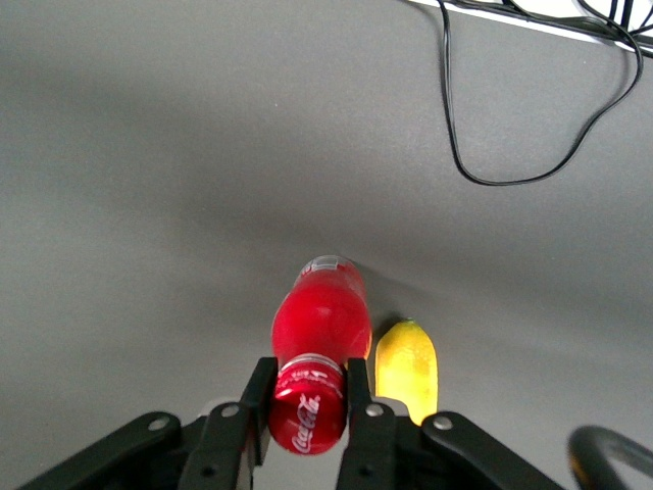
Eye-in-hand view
camera-to-coke bottle @ column 318, row 327 distance	16.2 centimetres
the point at column 479, row 123 depth (from camera)	29.1 centimetres
the point at column 10, row 145 distance to camera	29.4 centimetres
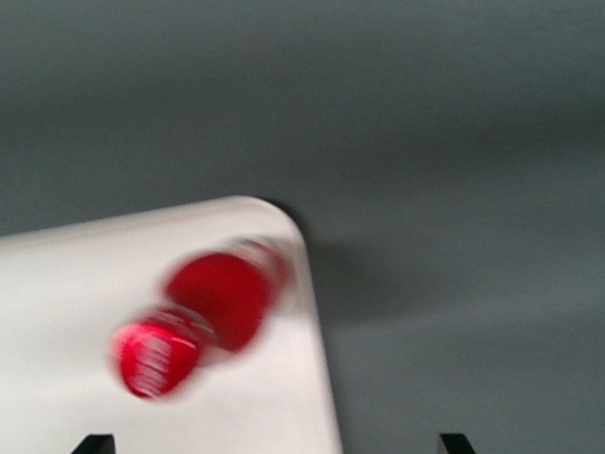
camera-to-point at column 188, row 255 distance	34.7 centimetres
the bottle @ column 200, row 318 depth (from camera)	22.2 centimetres
the point at column 98, row 229 distance to camera	34.8 centimetres
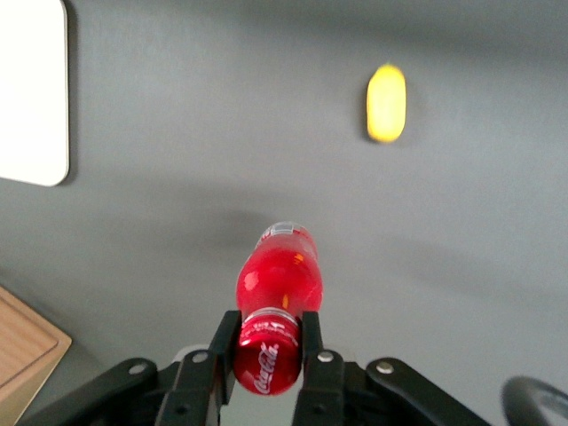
camera-to-bottle @ column 276, row 289 distance	16.0 centimetres
the point at column 236, row 211 depth (from camera)	48.6 centimetres
the point at column 164, row 382 distance to camera	10.4 centimetres
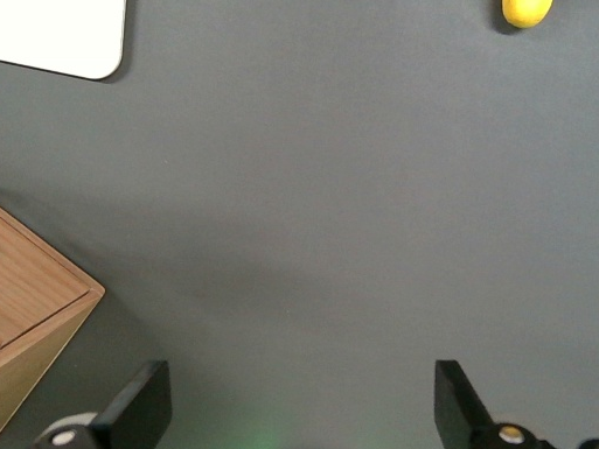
camera-to-wooden drawer cabinet @ column 5, row 308 distance	48.6 centimetres
the point at column 13, row 90 depth (from camera)	55.2 centimetres
the point at column 464, row 422 distance to camera	10.3 centimetres
